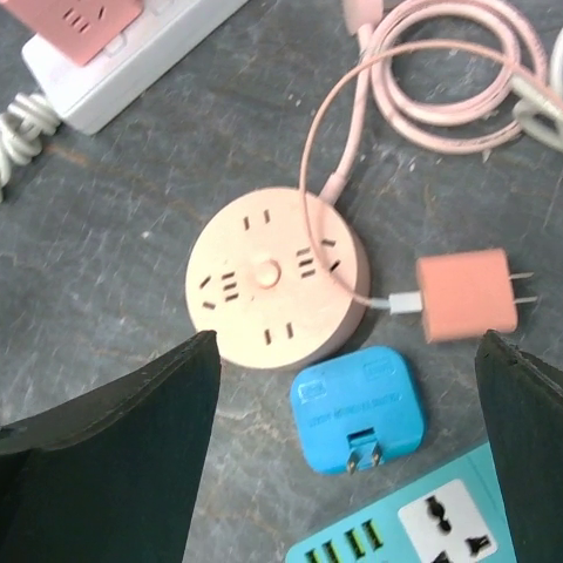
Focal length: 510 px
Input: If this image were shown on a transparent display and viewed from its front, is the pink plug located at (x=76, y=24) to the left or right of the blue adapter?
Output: left
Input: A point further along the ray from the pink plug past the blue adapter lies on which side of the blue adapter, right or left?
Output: right
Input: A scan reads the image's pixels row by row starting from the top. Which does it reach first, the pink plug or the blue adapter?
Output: the pink plug
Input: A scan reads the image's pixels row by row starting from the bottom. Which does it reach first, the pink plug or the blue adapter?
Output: the blue adapter
